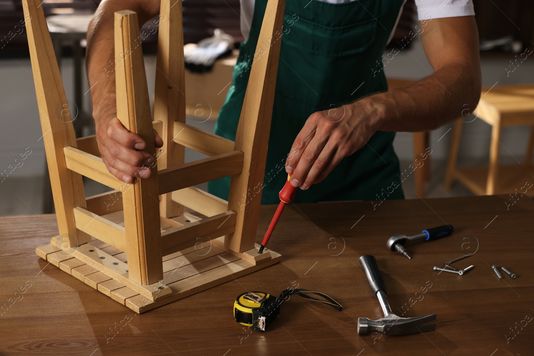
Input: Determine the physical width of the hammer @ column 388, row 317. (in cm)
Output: 13.2 centimetres.
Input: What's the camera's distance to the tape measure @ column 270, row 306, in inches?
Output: 51.1 inches.
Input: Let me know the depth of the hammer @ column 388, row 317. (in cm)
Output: 129.5 centimetres.
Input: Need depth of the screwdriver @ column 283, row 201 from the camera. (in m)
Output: 1.425 metres.
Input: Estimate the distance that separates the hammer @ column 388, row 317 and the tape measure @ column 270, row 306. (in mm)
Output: 201 millimetres.
